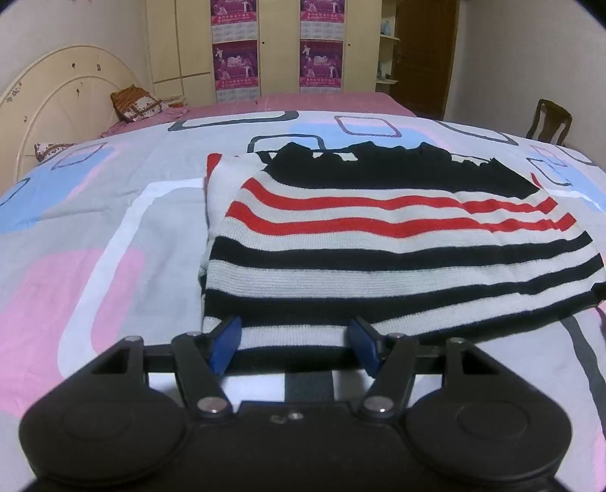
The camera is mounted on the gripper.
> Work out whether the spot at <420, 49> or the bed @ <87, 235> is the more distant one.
The spot at <420, 49> is the more distant one.
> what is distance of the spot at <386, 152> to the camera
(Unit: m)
It's about 0.35m away.
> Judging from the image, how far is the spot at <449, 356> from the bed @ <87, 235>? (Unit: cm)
approx 29cm
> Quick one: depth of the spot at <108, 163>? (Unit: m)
0.35m from the camera.
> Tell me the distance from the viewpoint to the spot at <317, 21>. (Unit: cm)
Looks like 168cm.
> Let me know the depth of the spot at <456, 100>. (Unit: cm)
Somewhere near 260cm.
